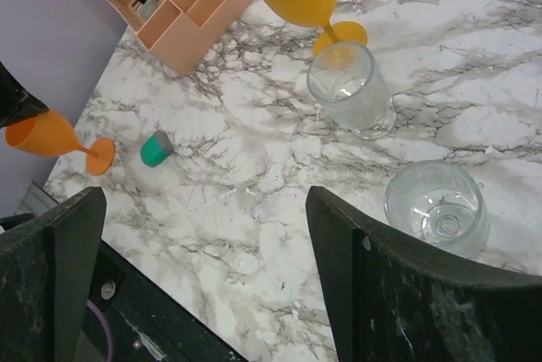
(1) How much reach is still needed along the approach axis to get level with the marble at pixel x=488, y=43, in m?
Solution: 0.275 meters
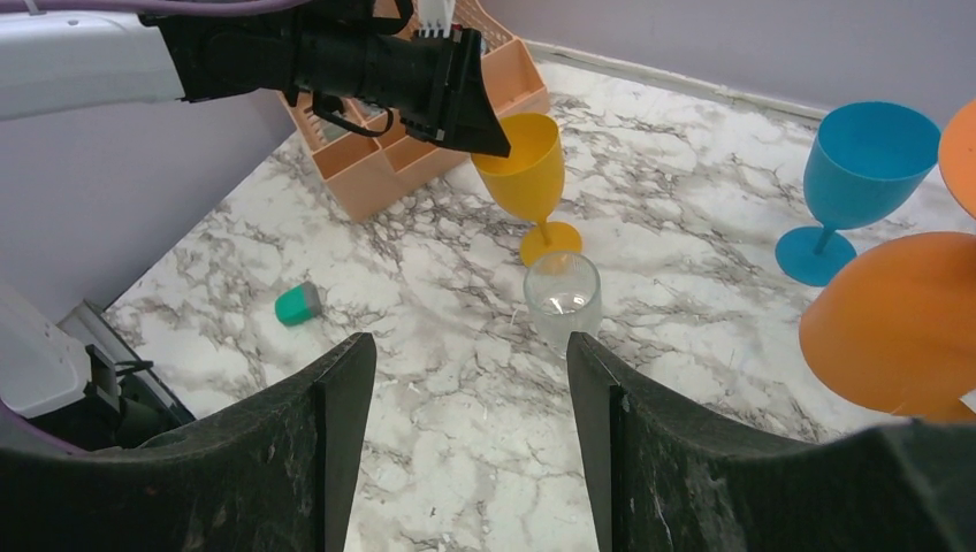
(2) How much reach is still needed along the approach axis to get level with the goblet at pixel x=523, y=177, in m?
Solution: 0.272 meters
